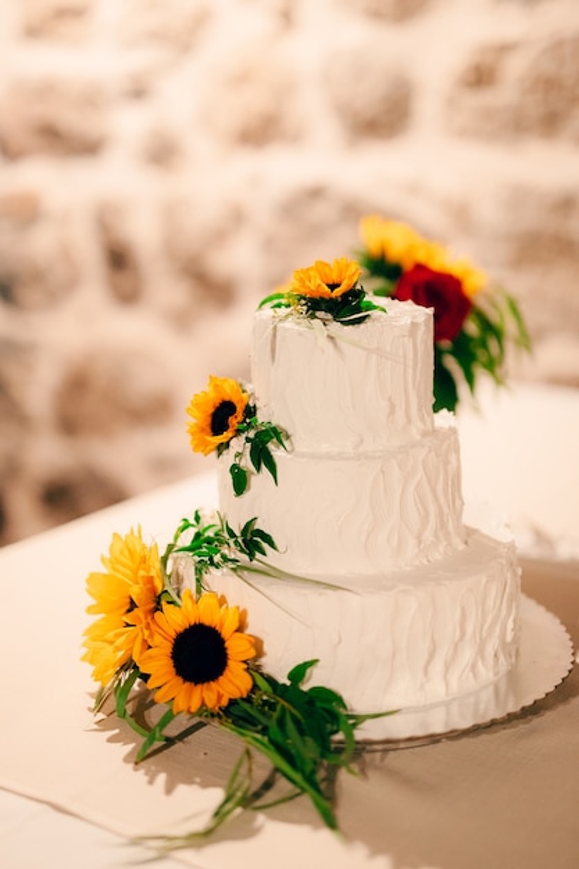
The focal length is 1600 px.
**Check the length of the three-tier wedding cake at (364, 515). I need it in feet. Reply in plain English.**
Based on the photo, the length of the three-tier wedding cake at (364, 515) is estimated at 1.2 ft.

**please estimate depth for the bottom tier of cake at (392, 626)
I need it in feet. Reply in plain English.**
The bottom tier of cake at (392, 626) lies at roughly 4.4 ft from the camera.

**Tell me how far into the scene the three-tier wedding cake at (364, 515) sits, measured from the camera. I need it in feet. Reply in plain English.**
The three-tier wedding cake at (364, 515) appears at a camera distance of 4.4 ft.

